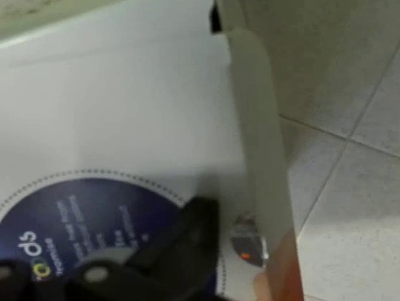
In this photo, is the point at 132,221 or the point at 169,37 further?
the point at 132,221

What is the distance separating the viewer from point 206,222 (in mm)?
138

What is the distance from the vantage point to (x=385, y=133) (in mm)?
264

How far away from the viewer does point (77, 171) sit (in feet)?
0.477

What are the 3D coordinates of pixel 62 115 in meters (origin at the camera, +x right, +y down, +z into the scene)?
(-0.035, -0.009, 0.138)

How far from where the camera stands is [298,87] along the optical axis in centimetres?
25.7

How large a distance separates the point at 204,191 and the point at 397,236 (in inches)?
7.50

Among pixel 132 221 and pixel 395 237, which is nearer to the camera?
pixel 132 221

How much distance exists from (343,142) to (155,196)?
15.0 cm

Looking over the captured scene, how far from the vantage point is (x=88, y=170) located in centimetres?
14.5

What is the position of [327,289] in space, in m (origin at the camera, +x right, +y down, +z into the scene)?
(0.078, 0.085, 0.320)

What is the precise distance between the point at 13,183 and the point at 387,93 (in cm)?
18.1

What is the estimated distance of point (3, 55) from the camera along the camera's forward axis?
0.132 m

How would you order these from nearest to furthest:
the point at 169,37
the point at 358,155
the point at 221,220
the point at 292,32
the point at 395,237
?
1. the point at 169,37
2. the point at 221,220
3. the point at 292,32
4. the point at 358,155
5. the point at 395,237

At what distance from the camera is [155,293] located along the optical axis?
102 mm

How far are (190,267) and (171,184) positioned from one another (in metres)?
0.035

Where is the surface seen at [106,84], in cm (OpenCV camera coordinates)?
(-2.3, -1.6, 13.3)

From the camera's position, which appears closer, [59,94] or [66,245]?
[59,94]

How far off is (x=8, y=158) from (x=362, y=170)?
0.624 feet

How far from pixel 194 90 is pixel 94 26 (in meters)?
0.028

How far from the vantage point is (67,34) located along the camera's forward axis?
0.421 ft

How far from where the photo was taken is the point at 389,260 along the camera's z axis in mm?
305

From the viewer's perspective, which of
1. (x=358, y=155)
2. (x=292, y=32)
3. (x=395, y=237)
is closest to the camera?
(x=292, y=32)
